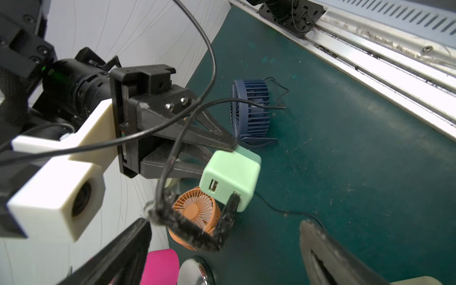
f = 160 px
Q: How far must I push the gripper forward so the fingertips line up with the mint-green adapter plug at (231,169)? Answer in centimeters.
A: Close to 3.3 cm.
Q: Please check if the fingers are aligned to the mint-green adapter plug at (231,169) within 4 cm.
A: Yes
